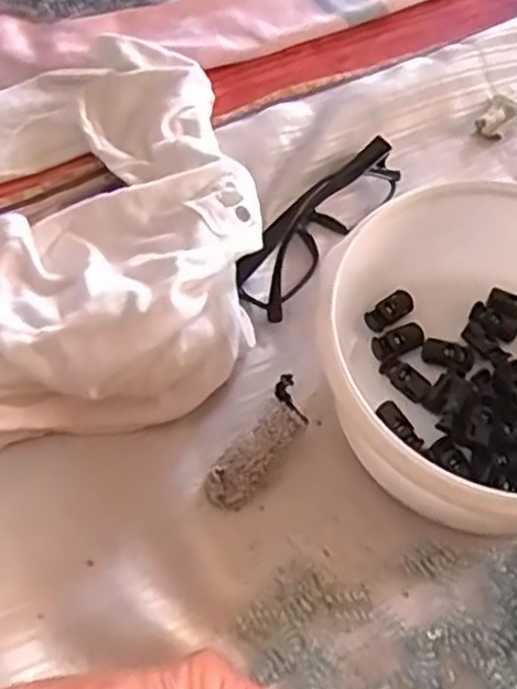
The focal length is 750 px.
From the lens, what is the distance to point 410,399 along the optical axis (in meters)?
0.38

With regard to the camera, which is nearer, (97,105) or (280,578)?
(280,578)

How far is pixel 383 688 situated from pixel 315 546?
2.44 inches

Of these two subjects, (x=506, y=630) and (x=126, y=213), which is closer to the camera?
(x=506, y=630)

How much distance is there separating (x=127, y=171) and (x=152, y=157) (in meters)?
0.02

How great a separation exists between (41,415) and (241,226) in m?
0.13

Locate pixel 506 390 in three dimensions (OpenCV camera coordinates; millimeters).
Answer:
(121, 22, 363)

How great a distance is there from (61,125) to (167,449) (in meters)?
0.24

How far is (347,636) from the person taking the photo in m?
0.34

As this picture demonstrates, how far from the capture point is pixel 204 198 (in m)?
0.39

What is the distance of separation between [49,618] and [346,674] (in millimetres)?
126

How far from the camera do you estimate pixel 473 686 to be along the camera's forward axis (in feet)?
1.07

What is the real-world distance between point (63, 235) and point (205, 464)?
148mm

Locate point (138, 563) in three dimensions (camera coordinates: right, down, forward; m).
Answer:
(-0.051, 0.094, 0.353)

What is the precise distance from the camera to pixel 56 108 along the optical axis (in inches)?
19.70

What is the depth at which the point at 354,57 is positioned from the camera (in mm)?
511

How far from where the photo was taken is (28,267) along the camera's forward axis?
388mm

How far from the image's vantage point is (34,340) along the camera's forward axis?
1.169 feet

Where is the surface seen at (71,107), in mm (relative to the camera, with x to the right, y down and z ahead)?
(-126, -160, 497)

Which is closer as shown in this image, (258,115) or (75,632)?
(75,632)

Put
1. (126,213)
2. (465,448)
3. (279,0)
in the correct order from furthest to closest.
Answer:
(279,0), (126,213), (465,448)

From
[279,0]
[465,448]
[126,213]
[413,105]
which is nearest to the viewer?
[465,448]

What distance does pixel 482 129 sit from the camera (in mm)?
465
